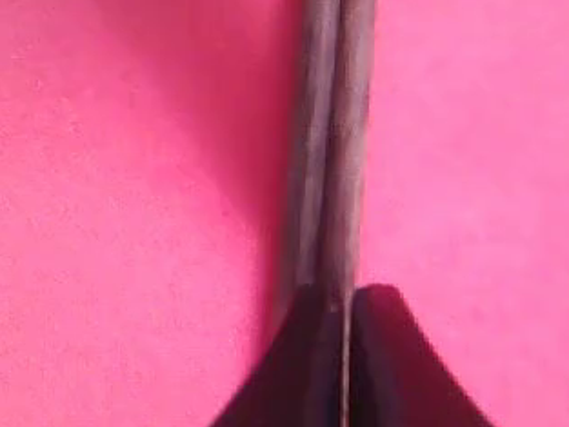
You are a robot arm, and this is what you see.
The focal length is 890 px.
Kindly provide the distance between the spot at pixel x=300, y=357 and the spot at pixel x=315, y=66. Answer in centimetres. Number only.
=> 4.9
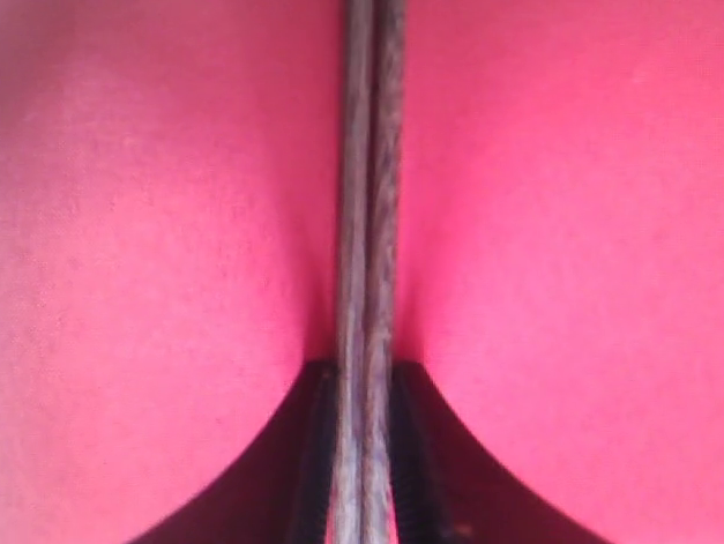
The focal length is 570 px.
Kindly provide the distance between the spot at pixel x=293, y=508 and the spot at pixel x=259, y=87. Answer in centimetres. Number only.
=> 7.0
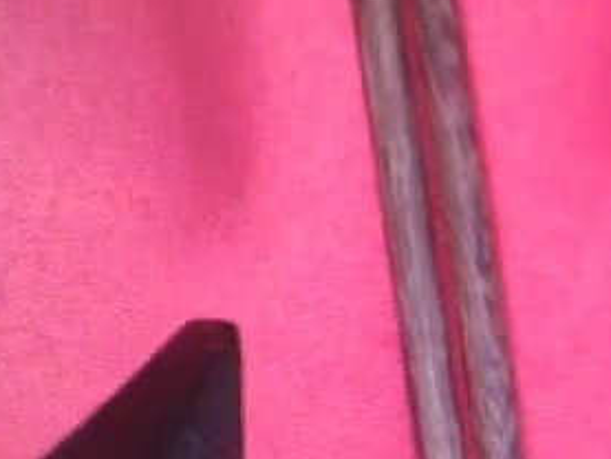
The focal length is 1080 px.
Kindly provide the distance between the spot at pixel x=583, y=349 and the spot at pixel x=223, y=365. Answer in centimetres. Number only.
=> 6.4
